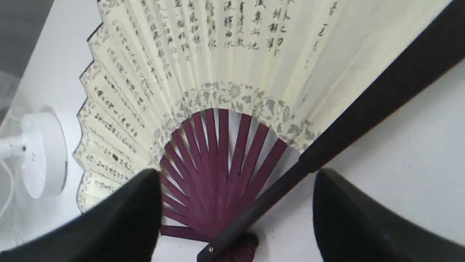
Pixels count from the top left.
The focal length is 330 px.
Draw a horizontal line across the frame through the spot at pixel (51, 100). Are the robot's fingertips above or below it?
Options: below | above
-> below
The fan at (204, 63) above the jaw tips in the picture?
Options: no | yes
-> yes
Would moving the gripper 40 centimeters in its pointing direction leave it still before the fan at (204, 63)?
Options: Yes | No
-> No
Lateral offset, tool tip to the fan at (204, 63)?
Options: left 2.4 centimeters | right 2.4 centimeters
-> left 2.4 centimeters
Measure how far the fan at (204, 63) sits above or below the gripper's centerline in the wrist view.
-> up 1.6 centimeters
